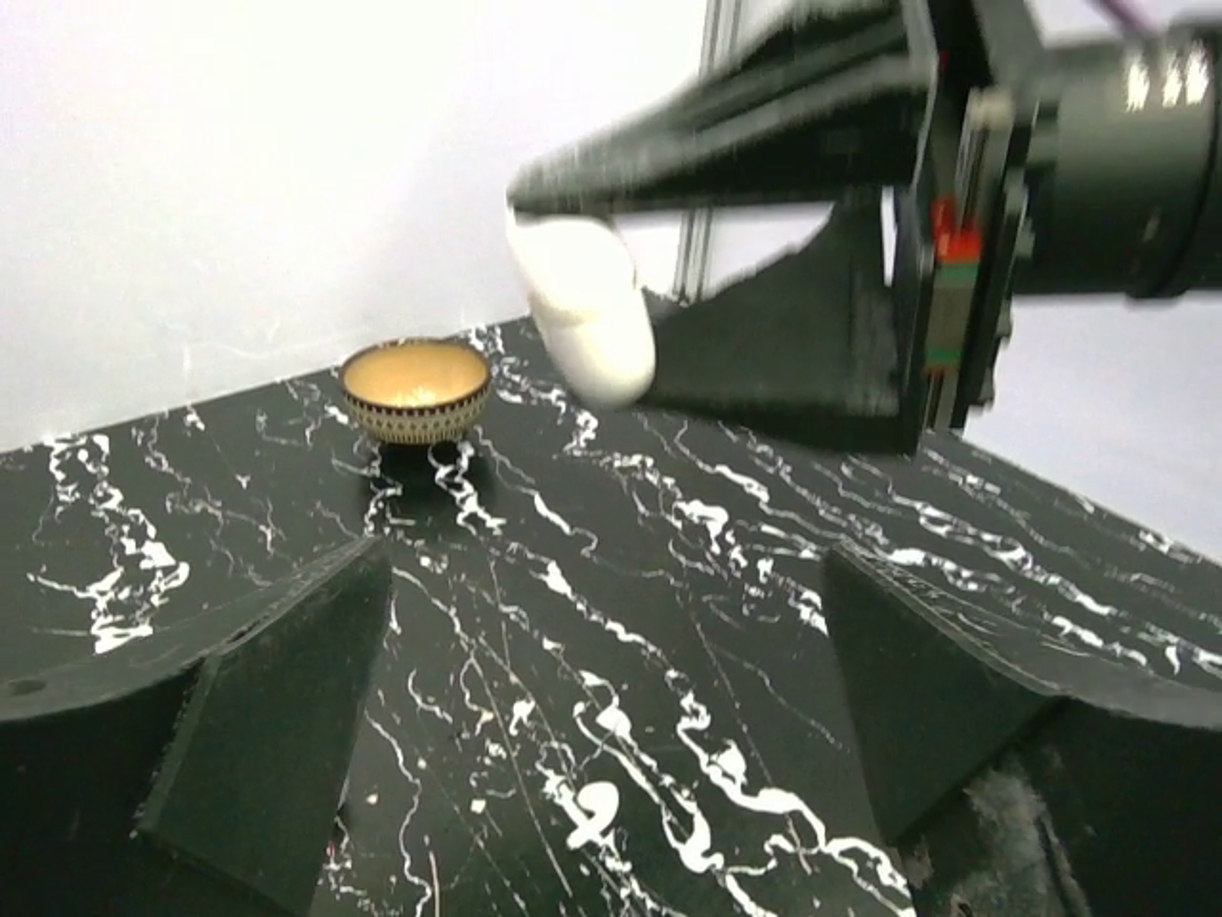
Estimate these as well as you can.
How do the tiny glossy white blob located at (594,805) and the case located at (583,306) compare, which is closer to the camera? Use a full sentence. Answer: For the tiny glossy white blob located at (594,805) versus the case located at (583,306), closer to the camera is the case.
Estimate the case located at (583,306)'s real width, not how big it looks in the image. Use a full sentence. Answer: The case located at (583,306) is approximately 24 mm in width.
How long does the case located at (583,306) measure from end to end? Use a full sentence. Answer: Based on the photo, the length of the case located at (583,306) is estimated at 42 mm.
